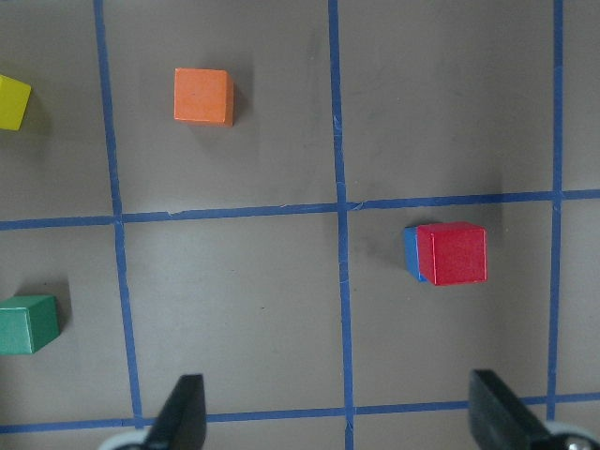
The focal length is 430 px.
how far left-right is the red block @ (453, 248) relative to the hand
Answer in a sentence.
The side-to-side move that centers the gripper on the red block @ (453, 248) is 12.1 centimeters right.
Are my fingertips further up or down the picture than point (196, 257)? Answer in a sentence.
The fingertips are further down in the picture.
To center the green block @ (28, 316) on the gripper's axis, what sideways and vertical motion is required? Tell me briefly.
Shift 29.2 centimeters left and 6.1 centimeters down.
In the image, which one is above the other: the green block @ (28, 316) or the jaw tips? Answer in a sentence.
In the image, the green block @ (28, 316) is above the jaw tips.
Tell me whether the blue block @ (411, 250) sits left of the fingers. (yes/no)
No
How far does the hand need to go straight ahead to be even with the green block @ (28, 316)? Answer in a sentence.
The remaining forward travel before the fingers are even with the green block @ (28, 316) is 27.7 centimeters.
